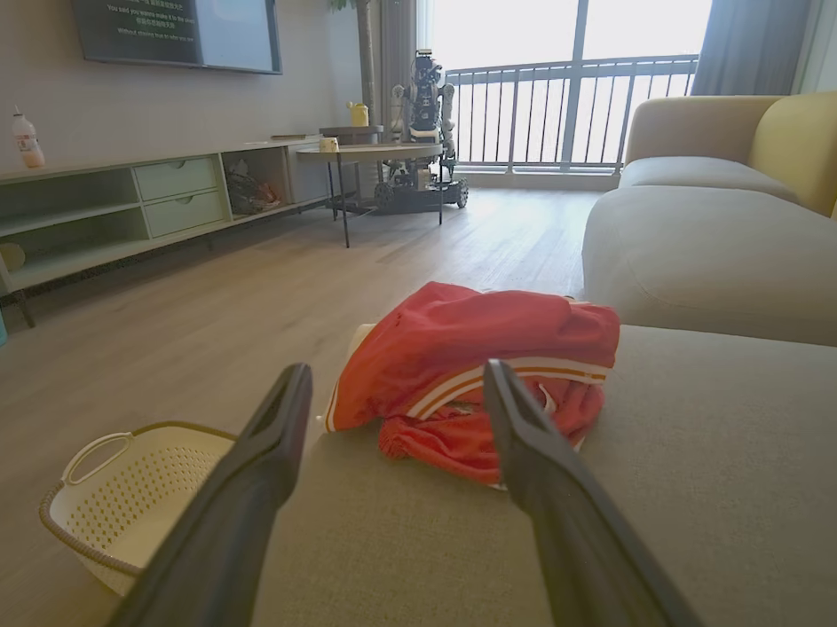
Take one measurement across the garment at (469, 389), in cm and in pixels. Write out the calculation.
Real size: about 13.3 cm
Edge pixels: (447, 470), (497, 292)
Apparent size = sqrt((497 - 447)^2 + (470 - 292)^2) = 185 px
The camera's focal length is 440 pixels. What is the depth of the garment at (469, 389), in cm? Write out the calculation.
Depth = focal length * real size / apparent size = 440 * 13.3 / 185 = 31.6 cm
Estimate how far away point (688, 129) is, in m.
2.122
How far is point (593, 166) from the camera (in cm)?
313.1
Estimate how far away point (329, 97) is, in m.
2.839
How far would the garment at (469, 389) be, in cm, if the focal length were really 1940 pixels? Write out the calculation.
Depth = focal length * real size / apparent size = 1940 * 13.3 / 185 = 139.5 cm
